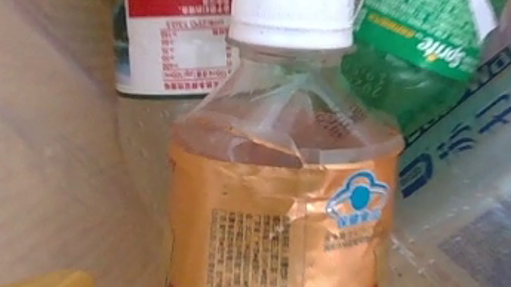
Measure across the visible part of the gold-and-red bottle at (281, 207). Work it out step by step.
Real size ≈ 5.2 cm
Endpoints: (170, 201), (392, 214)
Size in the image = √((392 − 170)² + (214 − 201)²) = 222 px
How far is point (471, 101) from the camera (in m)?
0.19
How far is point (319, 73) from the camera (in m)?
0.14
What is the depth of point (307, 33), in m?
0.13
